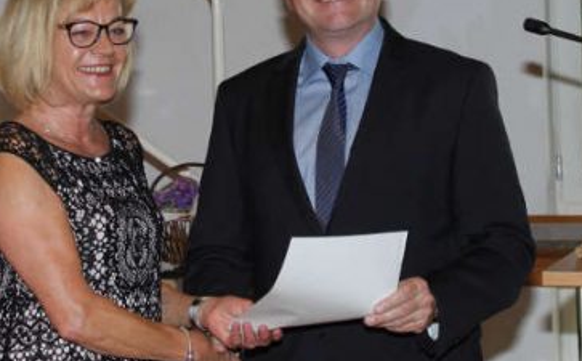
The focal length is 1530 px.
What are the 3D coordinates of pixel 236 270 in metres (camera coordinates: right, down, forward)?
(-0.09, 0.15, 2.56)

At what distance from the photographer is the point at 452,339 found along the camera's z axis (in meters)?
2.36

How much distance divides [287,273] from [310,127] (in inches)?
16.4

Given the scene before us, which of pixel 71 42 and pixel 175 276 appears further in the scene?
pixel 175 276

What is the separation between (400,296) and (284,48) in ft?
7.26

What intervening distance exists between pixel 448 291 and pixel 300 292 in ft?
0.83

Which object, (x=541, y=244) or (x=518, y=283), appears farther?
(x=541, y=244)

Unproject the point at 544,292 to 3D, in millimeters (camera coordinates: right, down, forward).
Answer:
(728, 323, 4392)

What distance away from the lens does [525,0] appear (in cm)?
425

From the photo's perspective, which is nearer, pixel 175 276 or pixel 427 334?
pixel 427 334

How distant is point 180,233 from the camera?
150 inches

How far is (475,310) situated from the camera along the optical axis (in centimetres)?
236

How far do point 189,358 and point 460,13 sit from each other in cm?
203

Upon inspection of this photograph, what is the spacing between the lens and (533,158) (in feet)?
14.2

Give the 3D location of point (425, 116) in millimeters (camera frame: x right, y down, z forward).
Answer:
(216, -103, 2445)

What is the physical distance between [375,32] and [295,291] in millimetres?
558

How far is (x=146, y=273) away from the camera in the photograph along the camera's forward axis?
8.35 feet

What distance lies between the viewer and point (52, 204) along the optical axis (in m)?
2.38

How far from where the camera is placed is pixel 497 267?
237 centimetres

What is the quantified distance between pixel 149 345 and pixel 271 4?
2095 millimetres

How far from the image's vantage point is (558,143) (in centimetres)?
436
